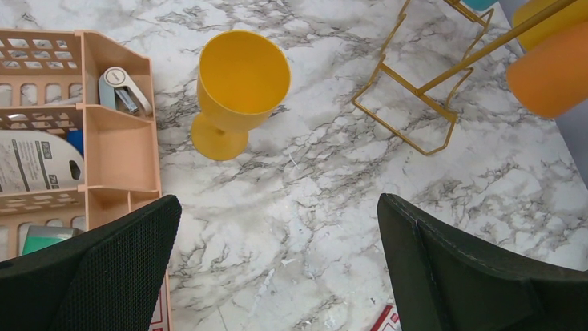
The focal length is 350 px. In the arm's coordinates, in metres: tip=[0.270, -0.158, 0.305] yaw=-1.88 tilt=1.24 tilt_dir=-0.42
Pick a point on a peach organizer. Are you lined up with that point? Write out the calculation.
Peach organizer: at (7, 61)
Spot straight below the gripper: (208, 254)
Offset right in the image ≈ -0.238 m
Offset up in the image ≈ 0.200 m
Image right, in the arm's axes = (cos(yaw), sin(yaw)) = (cos(-1.88), sin(-1.88)) = (-0.304, -0.953)
Image up, in the arm's axes = (-sin(yaw), cos(yaw)) = (0.953, -0.304)
Move = offset right · image right + offset up · image up = -0.238 · (-0.304, -0.953) + 0.200 · (0.953, -0.304) = (0.263, 0.166) m
New position = tip + move = (0.270, -0.158) + (0.263, 0.166) = (0.533, 0.008) m
Length of the move = √(0.263² + 0.166²) = 0.311 m
Lined up (within 0.02 m)? 0.311 ≥ 0.02, so no
